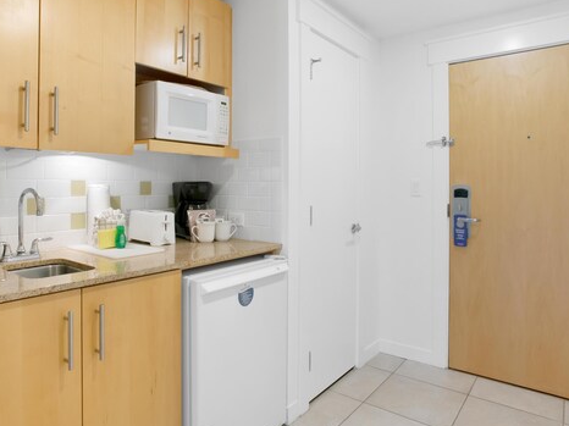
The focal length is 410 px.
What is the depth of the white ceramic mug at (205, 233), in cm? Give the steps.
Opposite edges: (192, 231), (215, 231)
Real size: about 12.5 cm
Size in the image = 215 - 192 = 23 px
Distance from the camera = focal length * real size / size in the image = 410 * 12.5 / 23 = 222.8 cm
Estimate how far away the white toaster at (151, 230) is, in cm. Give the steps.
Opposite edges: (127, 228), (175, 228)
Real size: about 24.3 cm
Size in the image = 175 - 127 = 48 px
Distance from the camera = focal length * real size / size in the image = 410 * 24.3 / 48 = 207.6 cm
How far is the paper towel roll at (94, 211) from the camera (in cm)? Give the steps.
Opposite edges: (94, 183), (94, 244)
Real size: about 30.6 cm
Size in the image = 244 - 183 = 61 px
Distance from the camera = focal length * real size / size in the image = 410 * 30.6 / 61 = 205.7 cm
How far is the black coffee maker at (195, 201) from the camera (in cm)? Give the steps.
Opposite edges: (188, 181), (188, 239)
Real size: about 34.4 cm
Size in the image = 239 - 181 = 58 px
Distance from the camera = focal length * real size / size in the image = 410 * 34.4 / 58 = 243.2 cm
